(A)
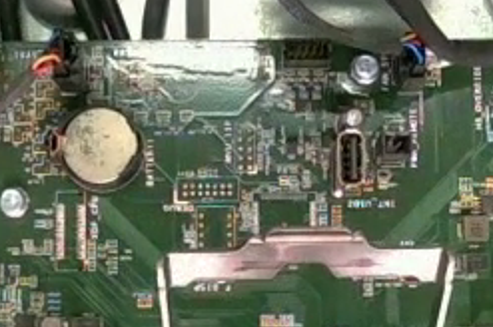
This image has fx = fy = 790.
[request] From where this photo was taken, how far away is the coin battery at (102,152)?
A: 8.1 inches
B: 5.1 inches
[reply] A
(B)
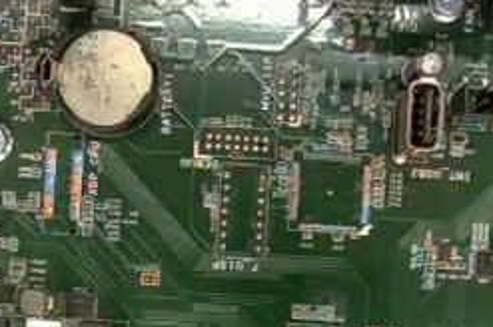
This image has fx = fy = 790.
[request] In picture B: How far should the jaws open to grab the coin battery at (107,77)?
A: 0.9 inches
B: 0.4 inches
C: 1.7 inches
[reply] A
